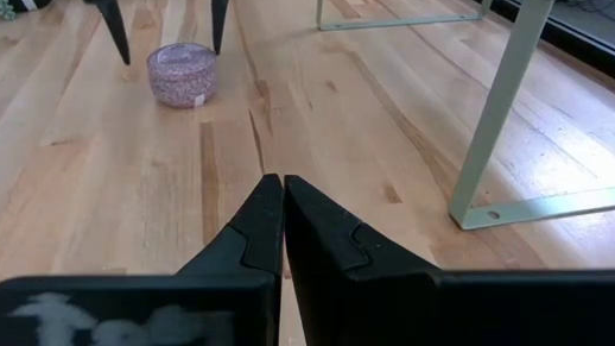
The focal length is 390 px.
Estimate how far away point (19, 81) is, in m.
0.398
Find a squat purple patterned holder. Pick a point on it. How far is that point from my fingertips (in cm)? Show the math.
Where the fingertips would meet: pixel (288, 198), depth ≈ 10.9 cm
Squat purple patterned holder: pixel (181, 62), depth ≈ 33.5 cm
Forward = object depth - fingertip depth = 33.5 - 10.9 = 22.6 cm
Right of the fingertips ≈ -7.1 cm
Down from the fingertips ≈ -7.9 cm
Distance = sqrt(forward^2 + right^2 + down^2) = sqrt(22.6^2 + (-7.1)^2 + (-7.9)^2) = 25.0 cm
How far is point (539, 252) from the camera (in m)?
0.221
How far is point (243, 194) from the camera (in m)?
0.264
